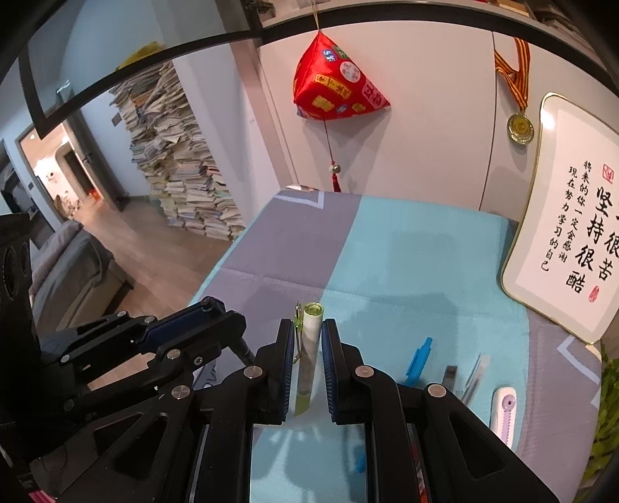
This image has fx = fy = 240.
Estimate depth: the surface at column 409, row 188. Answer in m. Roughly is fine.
0.53
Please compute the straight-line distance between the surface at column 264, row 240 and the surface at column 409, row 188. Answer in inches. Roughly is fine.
16
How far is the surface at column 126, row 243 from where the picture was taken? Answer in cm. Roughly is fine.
167
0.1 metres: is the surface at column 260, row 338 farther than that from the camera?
yes
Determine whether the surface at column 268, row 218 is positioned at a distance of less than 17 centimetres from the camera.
no
